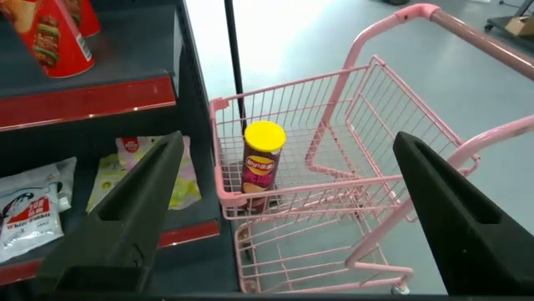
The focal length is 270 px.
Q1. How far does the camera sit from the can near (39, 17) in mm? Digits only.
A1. 325

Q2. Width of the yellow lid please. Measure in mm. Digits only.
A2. 69

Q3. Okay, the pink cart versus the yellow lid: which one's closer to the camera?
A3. yellow lid

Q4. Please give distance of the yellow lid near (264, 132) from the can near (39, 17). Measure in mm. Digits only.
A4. 327

